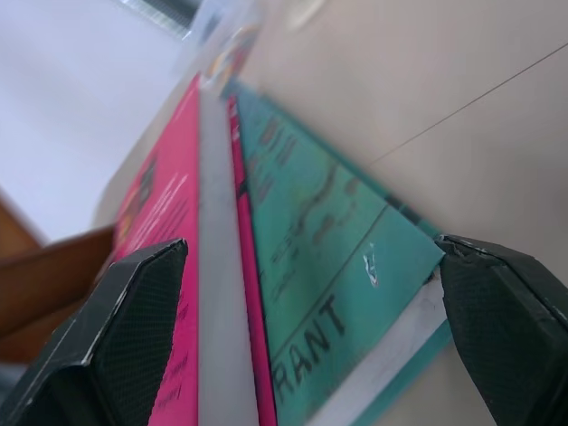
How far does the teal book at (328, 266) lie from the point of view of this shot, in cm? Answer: 13.1 centimetres
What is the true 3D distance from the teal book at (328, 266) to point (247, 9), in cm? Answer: 33.3 centimetres
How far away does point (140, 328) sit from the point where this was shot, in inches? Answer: 2.7 inches
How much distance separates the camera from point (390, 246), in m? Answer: 0.112 metres
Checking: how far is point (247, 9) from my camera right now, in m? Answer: 0.366 metres
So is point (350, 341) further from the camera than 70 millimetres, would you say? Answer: yes
